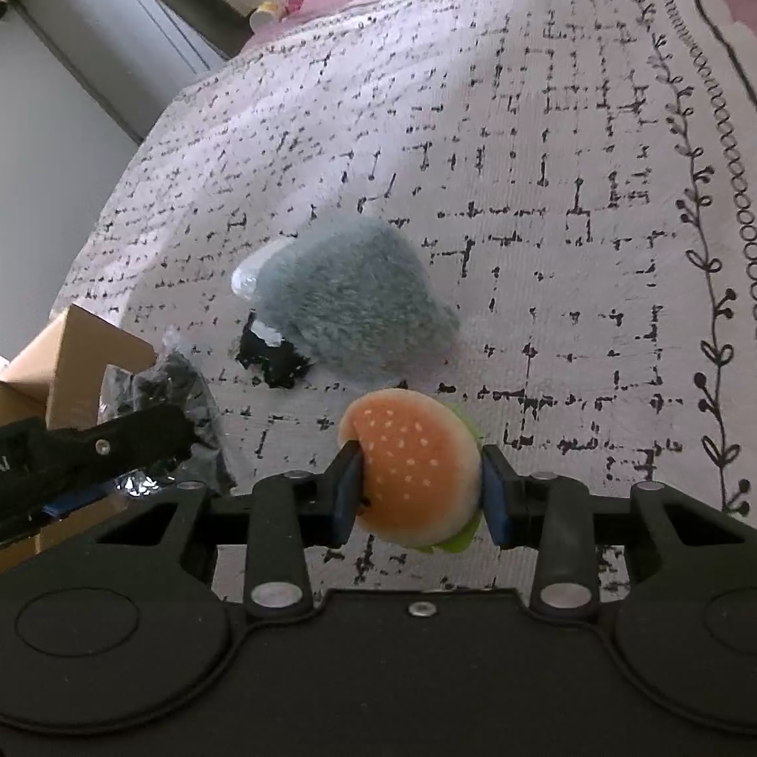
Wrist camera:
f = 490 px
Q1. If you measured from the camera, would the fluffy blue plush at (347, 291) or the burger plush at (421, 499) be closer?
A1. burger plush

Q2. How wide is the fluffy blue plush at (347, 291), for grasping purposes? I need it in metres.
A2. 0.062

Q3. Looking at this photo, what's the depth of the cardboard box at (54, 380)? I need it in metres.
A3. 0.229

